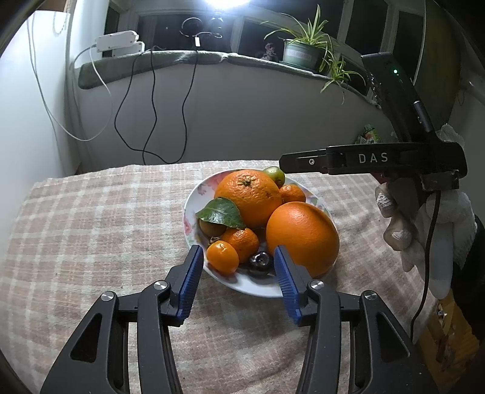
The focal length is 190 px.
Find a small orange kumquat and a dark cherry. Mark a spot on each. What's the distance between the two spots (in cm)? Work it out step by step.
Small orange kumquat: pixel (222, 257), depth ≈ 14.4 cm
Dark cherry: pixel (260, 260), depth ≈ 15.9 cm
Gap across the image ≈ 3.3 cm
Depth gap = 15.9 − 14.4 = 1.5 cm
Total distance = √(gap across the image² + depth gap²) = √(3.3² + 1.5²) = 3.6 cm
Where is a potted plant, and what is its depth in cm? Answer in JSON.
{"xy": [303, 51], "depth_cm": 47.2}
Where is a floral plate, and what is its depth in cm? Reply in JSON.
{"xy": [189, 212], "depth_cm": 18.8}
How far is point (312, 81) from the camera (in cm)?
51.8
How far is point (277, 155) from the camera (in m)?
0.709
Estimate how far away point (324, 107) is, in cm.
60.5
